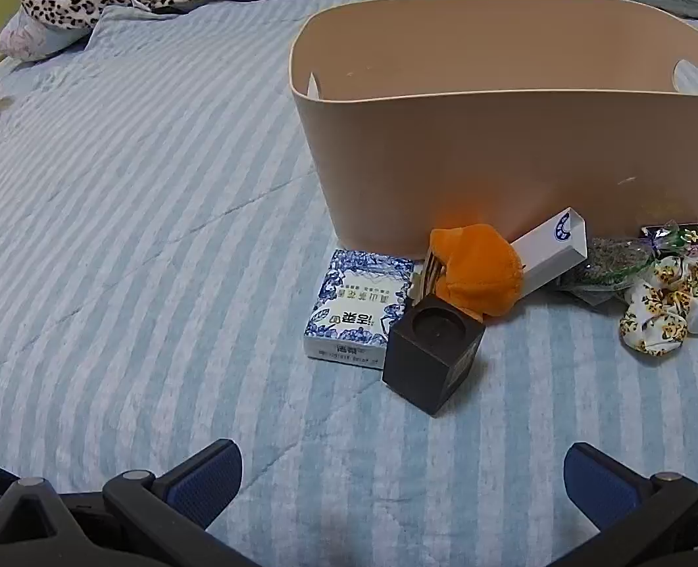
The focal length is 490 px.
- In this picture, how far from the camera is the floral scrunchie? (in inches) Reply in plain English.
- Looks like 8.9 inches.
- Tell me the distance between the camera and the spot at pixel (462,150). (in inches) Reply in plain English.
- Somewhere near 8.8 inches.
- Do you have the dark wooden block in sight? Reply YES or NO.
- YES
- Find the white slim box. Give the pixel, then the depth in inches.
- (554,250), 8.9 inches
